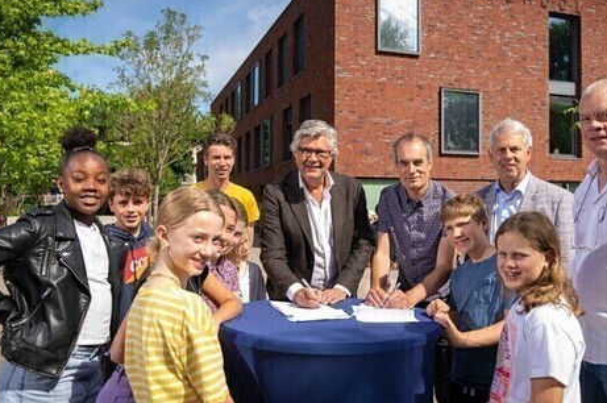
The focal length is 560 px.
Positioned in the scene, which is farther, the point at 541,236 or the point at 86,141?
the point at 86,141

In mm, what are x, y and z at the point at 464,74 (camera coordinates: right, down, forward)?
(4896, -3875, 16660)

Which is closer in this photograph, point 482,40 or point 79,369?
point 79,369

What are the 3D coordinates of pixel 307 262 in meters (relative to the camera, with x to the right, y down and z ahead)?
(0.03, 0.39, 3.57)

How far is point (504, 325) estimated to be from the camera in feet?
7.25

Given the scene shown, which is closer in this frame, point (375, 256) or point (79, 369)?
point (79, 369)

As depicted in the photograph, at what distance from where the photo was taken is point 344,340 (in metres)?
2.26

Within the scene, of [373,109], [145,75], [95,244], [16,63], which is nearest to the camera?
[95,244]

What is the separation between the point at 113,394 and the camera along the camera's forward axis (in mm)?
2142

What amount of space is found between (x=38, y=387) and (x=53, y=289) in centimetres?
39

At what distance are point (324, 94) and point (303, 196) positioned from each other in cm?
1337

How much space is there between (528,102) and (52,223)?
17417mm

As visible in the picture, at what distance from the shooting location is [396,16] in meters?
16.1

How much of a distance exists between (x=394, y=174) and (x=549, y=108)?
20.6 ft

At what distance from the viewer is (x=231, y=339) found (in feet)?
7.96

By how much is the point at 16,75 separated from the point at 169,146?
11219 millimetres

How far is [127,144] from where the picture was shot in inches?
953

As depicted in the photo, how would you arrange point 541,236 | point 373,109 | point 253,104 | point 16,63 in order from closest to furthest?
point 541,236
point 16,63
point 373,109
point 253,104

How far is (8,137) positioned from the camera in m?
11.7

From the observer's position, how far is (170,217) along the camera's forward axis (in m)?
2.06

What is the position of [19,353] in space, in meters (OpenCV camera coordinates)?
(-1.10, 0.59, 2.24)

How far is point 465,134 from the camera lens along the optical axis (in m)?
16.6

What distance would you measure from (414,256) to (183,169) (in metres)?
44.6
